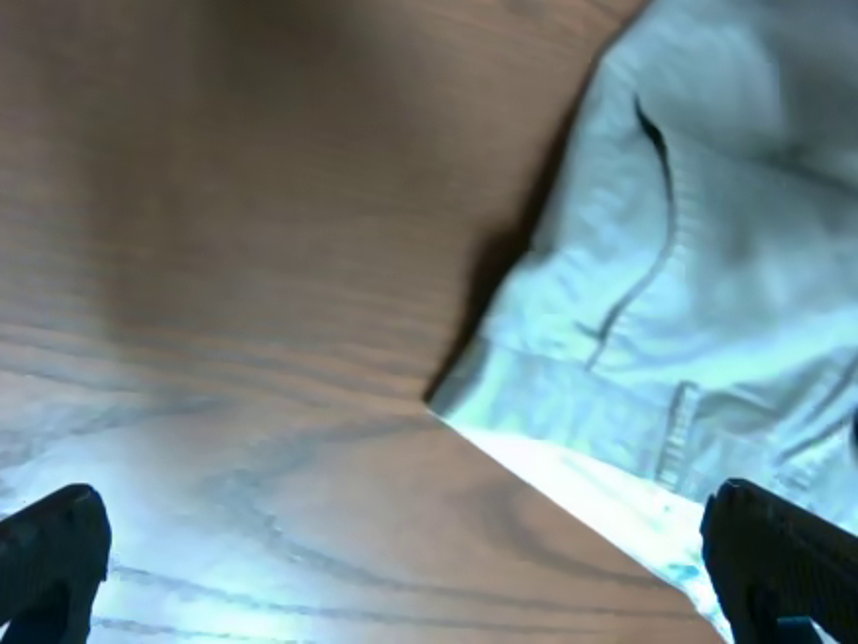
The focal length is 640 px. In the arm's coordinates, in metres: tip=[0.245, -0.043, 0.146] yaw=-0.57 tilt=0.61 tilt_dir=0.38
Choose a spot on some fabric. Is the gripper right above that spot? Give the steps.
Fabric: pixel (792, 193)
Spot straight below the gripper: (246, 391)
Offset right in the picture ≈ 0.273 m
Offset up in the picture ≈ 0.095 m
Picture right, in the arm's axes = (cos(yaw), sin(yaw)) = (cos(-0.57), sin(-0.57)) = (0.842, -0.540)
Picture up, in the arm's axes = (-sin(yaw), cos(yaw)) = (0.540, 0.842)
Move = offset right · picture right + offset up · picture up = 0.273 · (0.842, -0.540) + 0.095 · (0.540, 0.842) = (0.281, -0.067) m
Goal = tip + move = (0.245, -0.043) + (0.281, -0.067) = (0.526, -0.110) m
Distance to move = √(0.281² + (-0.067)²) = 0.289 m
Lined up (within 0.02 m)? 0.289 ≥ 0.02, so no
